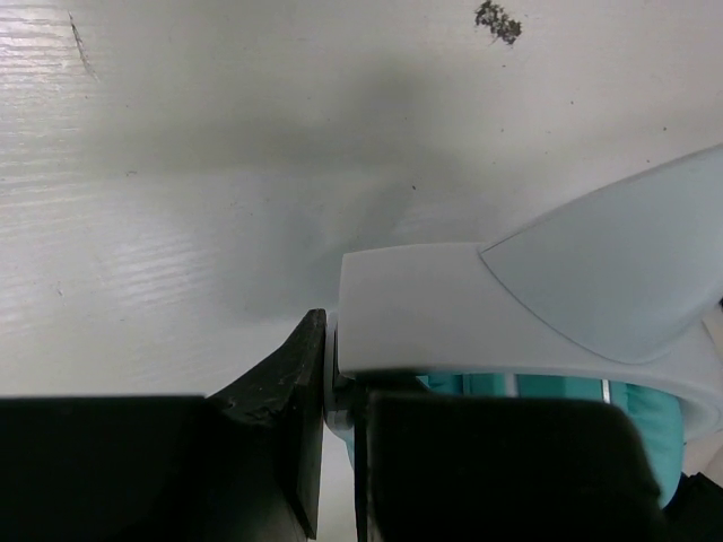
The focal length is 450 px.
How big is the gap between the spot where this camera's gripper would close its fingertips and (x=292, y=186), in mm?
80

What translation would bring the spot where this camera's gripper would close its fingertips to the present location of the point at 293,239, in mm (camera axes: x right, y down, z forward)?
(-27, -33, 64)

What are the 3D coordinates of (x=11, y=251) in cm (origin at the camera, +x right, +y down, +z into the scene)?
(-13.1, -0.9, 16.4)

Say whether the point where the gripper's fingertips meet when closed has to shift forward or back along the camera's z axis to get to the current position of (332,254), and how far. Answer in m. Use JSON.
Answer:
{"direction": "forward", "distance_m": 0.077}

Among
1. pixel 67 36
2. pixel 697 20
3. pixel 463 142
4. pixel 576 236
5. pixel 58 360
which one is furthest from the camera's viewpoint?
pixel 697 20

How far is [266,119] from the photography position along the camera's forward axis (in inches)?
7.14

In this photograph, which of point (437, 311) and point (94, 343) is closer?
point (437, 311)

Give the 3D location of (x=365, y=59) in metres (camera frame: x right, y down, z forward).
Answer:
(0.002, -0.092, 0.188)

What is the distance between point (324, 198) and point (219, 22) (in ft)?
0.271

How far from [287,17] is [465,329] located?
0.144 m

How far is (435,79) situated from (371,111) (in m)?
0.035

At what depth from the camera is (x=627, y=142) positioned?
0.285m

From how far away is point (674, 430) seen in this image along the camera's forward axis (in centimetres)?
10.4

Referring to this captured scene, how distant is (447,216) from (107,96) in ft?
0.554

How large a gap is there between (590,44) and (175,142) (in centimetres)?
21.8

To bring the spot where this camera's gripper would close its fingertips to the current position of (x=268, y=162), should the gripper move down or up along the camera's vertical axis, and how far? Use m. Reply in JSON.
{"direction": "up", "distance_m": 0.065}

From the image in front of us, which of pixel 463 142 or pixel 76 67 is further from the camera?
pixel 463 142

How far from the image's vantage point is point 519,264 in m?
0.088

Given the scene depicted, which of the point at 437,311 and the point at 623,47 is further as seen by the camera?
the point at 623,47

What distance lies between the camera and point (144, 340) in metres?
0.203

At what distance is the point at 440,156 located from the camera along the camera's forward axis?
22.7 centimetres

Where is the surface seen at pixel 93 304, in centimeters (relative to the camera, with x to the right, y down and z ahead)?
(-11.3, 1.2, 18.6)

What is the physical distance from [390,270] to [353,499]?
0.299 m

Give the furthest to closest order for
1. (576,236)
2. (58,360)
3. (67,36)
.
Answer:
(58,360) > (67,36) > (576,236)

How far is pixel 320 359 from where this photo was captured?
0.392ft

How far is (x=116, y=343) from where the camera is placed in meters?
0.198

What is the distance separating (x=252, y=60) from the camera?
0.555 ft
